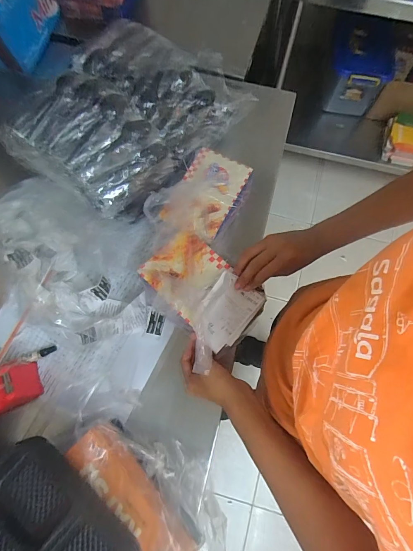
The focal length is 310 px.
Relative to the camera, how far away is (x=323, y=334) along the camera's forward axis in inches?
12.38

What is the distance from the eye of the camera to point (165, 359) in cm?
63.7

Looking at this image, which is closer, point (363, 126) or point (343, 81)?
point (343, 81)

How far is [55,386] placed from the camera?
0.532 meters

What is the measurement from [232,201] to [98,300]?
29.8 centimetres

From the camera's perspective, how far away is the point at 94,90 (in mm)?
543

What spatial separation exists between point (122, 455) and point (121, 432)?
0.042m

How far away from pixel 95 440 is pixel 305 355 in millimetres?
319

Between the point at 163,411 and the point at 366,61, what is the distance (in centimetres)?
155.7

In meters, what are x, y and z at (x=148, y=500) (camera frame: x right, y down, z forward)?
(-0.080, 0.308, 0.425)

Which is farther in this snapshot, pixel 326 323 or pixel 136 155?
pixel 136 155

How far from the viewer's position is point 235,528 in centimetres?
110.6

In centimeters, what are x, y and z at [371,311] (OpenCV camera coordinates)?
(12.7, 2.8, 24.3)

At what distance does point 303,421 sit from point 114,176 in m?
0.456

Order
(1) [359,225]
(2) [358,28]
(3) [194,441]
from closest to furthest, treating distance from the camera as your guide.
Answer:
1. (1) [359,225]
2. (3) [194,441]
3. (2) [358,28]

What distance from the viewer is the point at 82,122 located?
1.727ft

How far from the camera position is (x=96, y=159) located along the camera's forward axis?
525 millimetres

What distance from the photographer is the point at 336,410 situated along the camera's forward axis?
0.803 ft

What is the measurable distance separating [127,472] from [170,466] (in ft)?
0.237

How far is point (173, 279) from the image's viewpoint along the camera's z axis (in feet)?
1.564

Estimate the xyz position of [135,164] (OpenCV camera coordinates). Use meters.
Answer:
(-0.120, -0.189, 0.538)

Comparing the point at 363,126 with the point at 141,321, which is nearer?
the point at 141,321

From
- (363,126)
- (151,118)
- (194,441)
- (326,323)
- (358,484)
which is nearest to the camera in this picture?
(358,484)
